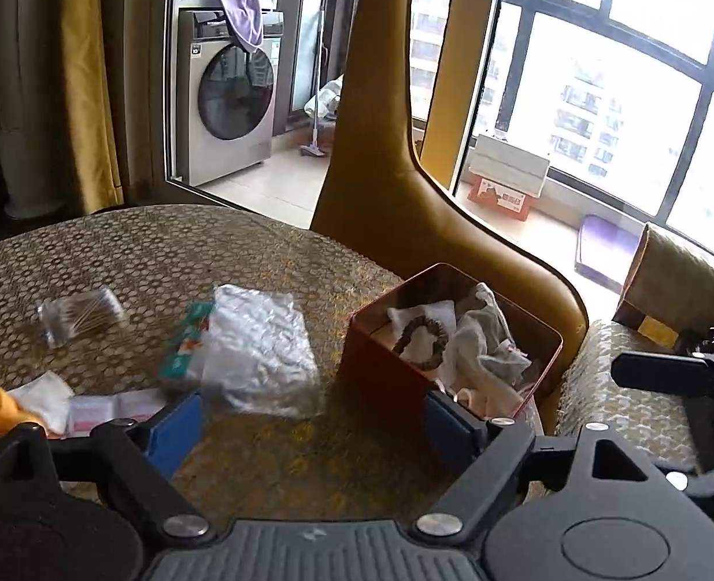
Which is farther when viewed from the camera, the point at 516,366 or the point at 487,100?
the point at 487,100

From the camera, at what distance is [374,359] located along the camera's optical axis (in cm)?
40.8

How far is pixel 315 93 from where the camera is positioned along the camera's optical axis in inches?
99.12

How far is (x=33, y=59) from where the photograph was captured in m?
1.072

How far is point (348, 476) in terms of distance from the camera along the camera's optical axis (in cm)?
35.0

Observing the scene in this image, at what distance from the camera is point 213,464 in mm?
333

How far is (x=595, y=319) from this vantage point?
0.780m

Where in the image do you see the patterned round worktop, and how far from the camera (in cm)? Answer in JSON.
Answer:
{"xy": [213, 261], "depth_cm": 56.4}

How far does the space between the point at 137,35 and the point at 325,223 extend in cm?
107.7

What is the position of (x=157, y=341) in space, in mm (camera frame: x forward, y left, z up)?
(431, 215, -55)

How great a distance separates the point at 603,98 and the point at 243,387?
2.484 meters

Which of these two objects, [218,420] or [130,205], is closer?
[218,420]

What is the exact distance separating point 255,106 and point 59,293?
5.827 ft

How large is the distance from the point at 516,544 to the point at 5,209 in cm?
204.0

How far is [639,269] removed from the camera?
672mm

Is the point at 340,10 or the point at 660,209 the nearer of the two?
the point at 660,209

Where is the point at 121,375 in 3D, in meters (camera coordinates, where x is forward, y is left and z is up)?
(0.385, 0.236, -0.087)

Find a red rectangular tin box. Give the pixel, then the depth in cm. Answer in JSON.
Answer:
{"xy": [451, 348], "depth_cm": 44.1}

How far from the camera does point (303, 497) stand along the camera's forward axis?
32.6 cm

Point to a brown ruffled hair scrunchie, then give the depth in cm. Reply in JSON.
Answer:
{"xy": [424, 341], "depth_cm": 45.5}
